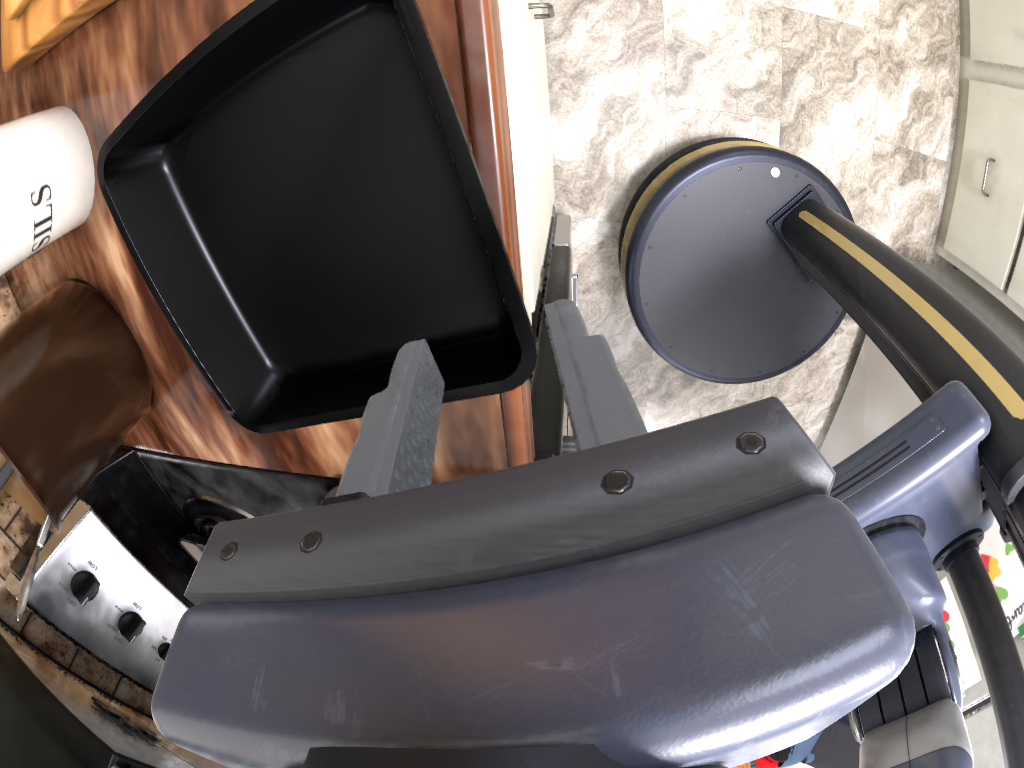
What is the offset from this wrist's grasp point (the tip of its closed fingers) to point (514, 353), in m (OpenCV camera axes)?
(0.008, -0.003, 0.080)

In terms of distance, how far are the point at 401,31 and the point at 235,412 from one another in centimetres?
26.7

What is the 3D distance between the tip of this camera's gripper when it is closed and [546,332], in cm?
43.6

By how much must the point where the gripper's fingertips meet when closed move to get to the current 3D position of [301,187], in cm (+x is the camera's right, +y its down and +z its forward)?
(-11.7, -10.2, 7.1)

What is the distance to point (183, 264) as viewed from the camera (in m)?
0.242

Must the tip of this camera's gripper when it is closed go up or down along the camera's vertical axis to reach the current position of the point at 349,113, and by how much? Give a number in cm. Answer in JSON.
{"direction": "up", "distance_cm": 13.1}

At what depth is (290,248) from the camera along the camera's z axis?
9.91 inches

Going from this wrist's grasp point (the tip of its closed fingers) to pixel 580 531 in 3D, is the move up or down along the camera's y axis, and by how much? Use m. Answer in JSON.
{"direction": "down", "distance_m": 0.033}

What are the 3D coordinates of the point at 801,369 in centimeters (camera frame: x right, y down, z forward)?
(94.6, -4.7, 125.9)

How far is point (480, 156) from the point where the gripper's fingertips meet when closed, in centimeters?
11.8

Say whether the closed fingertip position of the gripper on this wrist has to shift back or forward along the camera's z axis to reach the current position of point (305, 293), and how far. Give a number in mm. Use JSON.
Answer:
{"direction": "forward", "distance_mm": 115}

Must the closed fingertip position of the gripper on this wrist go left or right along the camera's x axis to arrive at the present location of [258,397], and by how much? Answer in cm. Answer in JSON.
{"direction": "left", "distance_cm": 18.1}

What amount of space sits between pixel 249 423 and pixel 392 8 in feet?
0.914

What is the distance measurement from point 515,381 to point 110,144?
0.946 ft

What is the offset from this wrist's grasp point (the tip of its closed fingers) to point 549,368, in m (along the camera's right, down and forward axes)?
(0.050, -0.005, 0.362)

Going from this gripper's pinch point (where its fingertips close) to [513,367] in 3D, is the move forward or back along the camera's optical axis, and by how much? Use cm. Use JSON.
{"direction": "forward", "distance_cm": 7.6}

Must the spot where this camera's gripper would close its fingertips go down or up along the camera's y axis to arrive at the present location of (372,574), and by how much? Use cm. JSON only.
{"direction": "down", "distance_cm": 4.1}

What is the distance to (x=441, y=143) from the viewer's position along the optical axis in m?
0.207

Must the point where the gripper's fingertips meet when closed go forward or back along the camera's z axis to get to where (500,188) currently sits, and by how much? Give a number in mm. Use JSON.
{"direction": "forward", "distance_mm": 65}

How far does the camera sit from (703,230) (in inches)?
32.45
